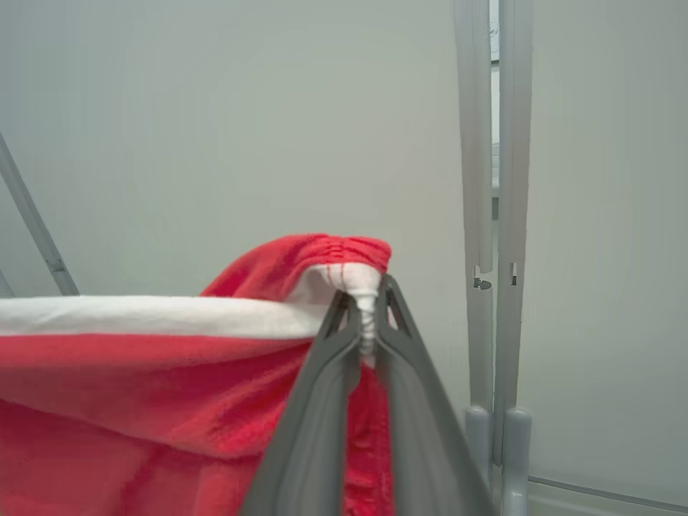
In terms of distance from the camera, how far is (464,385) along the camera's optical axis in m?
0.568

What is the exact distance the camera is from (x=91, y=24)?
1.625ft

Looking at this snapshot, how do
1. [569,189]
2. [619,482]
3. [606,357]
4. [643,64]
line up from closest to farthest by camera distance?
1. [643,64]
2. [569,189]
3. [606,357]
4. [619,482]

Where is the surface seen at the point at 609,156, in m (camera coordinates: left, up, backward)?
(-0.290, 0.111, -0.369)

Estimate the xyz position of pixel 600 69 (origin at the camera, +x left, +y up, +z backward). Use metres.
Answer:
(-0.257, 0.189, -0.335)

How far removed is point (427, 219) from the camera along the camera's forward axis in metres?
0.467

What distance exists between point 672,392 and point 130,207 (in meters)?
0.898

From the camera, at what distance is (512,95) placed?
1.210ft

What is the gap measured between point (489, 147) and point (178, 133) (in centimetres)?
44.6

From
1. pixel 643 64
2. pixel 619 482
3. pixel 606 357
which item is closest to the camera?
pixel 643 64

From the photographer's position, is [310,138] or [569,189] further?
[310,138]

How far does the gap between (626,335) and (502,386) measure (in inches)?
7.45

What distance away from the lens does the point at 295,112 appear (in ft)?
1.509

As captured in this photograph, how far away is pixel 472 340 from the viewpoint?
0.528m

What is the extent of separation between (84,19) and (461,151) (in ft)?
1.849

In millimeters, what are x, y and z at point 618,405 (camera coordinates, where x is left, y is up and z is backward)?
(-397, -214, -489)

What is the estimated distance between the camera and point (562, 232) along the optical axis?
42.5cm

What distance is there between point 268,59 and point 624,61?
0.390 meters

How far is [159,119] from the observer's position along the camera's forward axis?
53.6 centimetres

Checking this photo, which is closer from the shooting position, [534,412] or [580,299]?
[580,299]

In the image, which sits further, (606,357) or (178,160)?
(178,160)

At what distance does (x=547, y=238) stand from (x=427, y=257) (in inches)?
6.01

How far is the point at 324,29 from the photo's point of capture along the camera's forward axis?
401 millimetres
